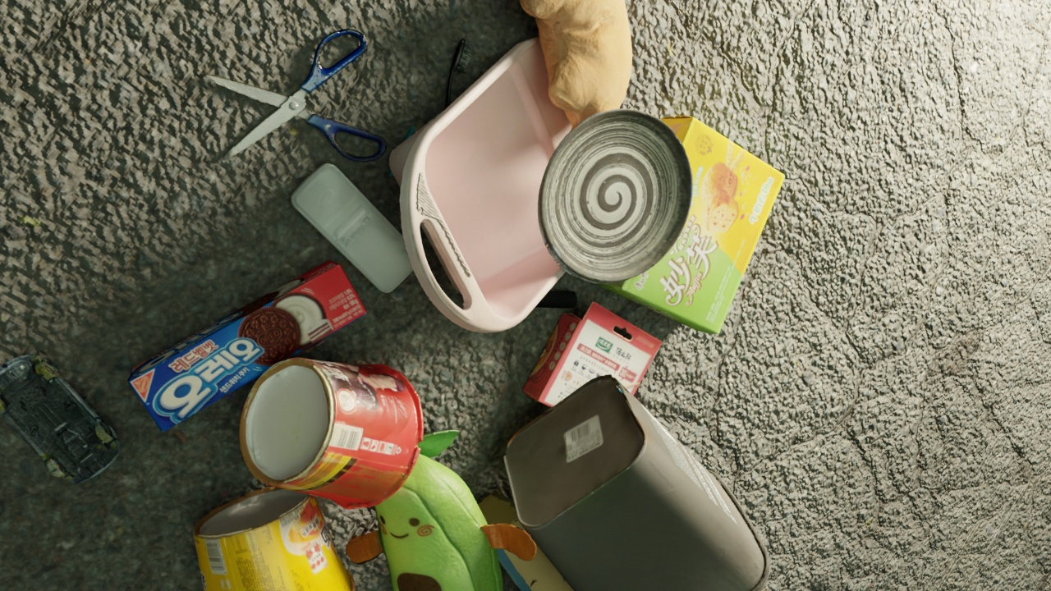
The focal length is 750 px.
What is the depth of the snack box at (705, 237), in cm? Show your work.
Edge pixels: (728, 139), (656, 311)
Physical size ≈ 21.7 cm
Apparent size = √((728 − 656)² + (311 − 139)²) = 186 px
Distance from the camera = focal length × physical size ÷ apparent size = 750 × 21.7 ÷ 186 = 87.5 cm
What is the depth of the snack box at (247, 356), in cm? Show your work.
Edge pixels: (143, 404), (352, 284)
Physical size ≈ 22.1 cm
Apparent size = √((352 − 143)² + (404 − 284)²) = 241 px
Distance from the camera = focal length × physical size ÷ apparent size = 750 × 22.1 ÷ 241 = 68.8 cm
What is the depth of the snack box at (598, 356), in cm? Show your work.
Edge pixels: (602, 306), (546, 406)
Physical size ≈ 13.2 cm
Apparent size = √((602 − 546)² + (406 − 306)²) = 115 px
Distance from the camera = focal length × physical size ÷ apparent size = 750 × 13.2 ÷ 115 = 86.1 cm
